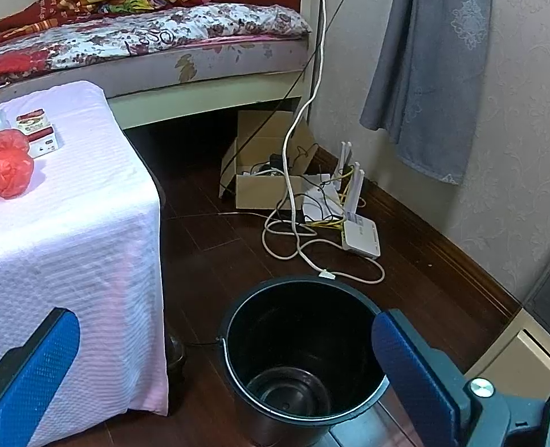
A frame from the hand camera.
Tell me how far into the scene the white router near (358,234) sits, measured from the camera. [inches] Round it.
=> Roughly 37 inches from the viewpoint.
How far away does the black bucket near (301,353) sit from the point where this was shot (inches)? Round it.
=> Around 25 inches.
Camera-wise, the point at (436,96) or the point at (404,179), which is closer?
=> The point at (436,96) is closer to the camera.
How far from the camera would you say the point at (184,213) is (inches)? Round it.
=> Somewhere near 40 inches.
What's the range from the camera to the point at (55,0) (inches)? Round it.
=> Around 49 inches.
